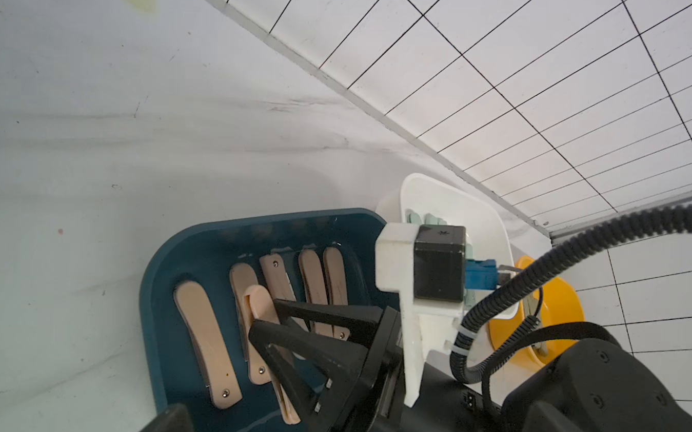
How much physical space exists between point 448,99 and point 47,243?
0.505m

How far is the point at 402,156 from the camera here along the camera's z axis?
540 millimetres

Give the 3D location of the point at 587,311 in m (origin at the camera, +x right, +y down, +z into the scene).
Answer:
(0.562, 0.209, 0.794)

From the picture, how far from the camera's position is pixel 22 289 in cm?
22.5

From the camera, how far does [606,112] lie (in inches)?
21.22

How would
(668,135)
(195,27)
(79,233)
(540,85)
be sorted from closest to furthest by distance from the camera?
1. (79,233)
2. (195,27)
3. (540,85)
4. (668,135)

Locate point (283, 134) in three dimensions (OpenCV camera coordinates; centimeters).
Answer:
(-7.0, -8.8, 40.3)

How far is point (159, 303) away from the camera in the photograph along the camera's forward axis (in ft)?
0.873

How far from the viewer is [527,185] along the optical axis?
0.712 m

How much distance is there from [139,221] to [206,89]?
14.8 centimetres

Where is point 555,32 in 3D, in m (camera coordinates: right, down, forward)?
(0.263, -0.216, 0.436)

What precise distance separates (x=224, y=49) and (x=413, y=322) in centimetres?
34.6

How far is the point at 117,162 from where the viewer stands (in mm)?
283

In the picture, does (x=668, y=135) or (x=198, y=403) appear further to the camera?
(x=668, y=135)

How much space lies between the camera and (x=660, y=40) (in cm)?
43.3

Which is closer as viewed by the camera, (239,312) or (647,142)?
(239,312)

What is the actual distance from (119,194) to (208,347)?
133 millimetres

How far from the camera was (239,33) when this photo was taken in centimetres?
40.4

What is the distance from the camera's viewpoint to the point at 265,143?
15.06 inches

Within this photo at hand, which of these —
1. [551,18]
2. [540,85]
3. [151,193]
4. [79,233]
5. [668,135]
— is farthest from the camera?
[668,135]

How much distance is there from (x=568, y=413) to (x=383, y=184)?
0.367m

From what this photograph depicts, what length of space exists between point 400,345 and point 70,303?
22.7cm

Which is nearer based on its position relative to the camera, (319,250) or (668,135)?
(319,250)
